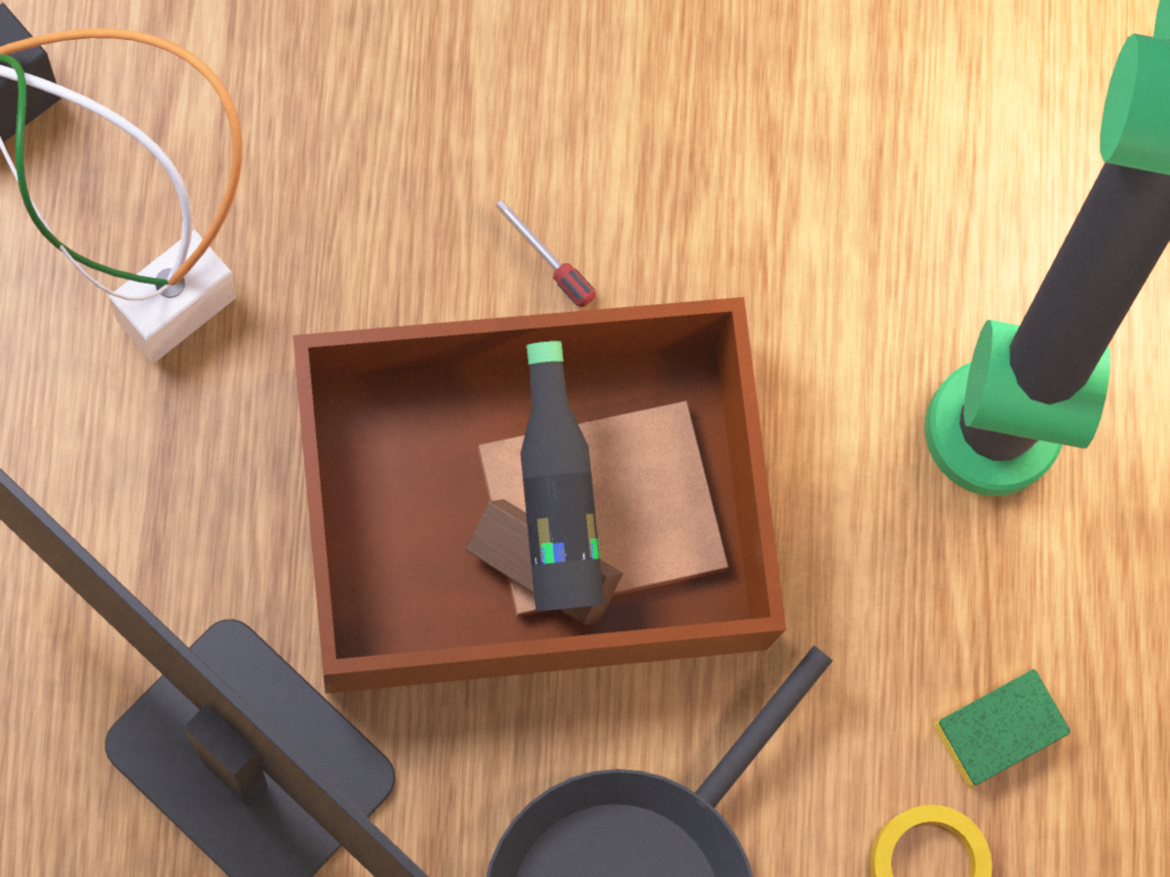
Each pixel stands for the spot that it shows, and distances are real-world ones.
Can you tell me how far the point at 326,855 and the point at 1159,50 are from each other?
1.004 meters

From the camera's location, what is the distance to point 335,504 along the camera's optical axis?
2467mm

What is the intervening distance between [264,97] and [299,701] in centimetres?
57.0

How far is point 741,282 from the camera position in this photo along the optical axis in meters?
2.547

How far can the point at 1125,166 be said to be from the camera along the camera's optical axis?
2005mm

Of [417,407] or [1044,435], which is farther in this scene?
[417,407]

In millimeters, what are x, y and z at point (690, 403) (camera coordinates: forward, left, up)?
(2514, -98, 32)

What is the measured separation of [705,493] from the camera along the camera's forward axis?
2.474 m

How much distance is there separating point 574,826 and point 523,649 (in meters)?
0.190

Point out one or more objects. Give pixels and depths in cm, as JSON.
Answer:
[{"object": "bottle", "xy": [558, 492], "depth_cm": 233.8}]

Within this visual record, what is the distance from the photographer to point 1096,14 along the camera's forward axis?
2637 millimetres

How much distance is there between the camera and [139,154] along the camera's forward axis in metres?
2.530

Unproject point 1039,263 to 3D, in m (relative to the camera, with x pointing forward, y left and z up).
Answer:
(2.575, -0.430, 0.165)

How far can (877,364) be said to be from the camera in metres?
2.540

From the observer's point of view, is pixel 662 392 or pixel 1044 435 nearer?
pixel 1044 435

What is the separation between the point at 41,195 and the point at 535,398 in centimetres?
51.9

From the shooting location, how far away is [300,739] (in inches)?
94.87
